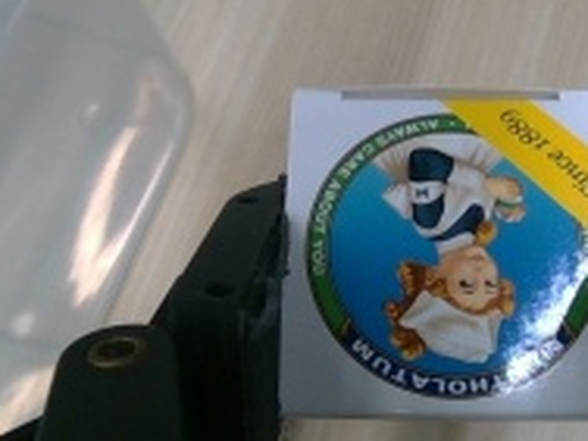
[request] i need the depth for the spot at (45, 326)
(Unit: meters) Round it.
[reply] 0.20
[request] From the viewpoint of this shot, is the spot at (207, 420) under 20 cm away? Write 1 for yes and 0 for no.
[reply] 1
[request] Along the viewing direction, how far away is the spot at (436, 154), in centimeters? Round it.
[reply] 8
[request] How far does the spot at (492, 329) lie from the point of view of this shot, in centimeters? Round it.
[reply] 7
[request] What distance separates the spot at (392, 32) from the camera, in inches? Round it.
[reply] 8
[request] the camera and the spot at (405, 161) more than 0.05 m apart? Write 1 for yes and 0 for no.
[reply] 1
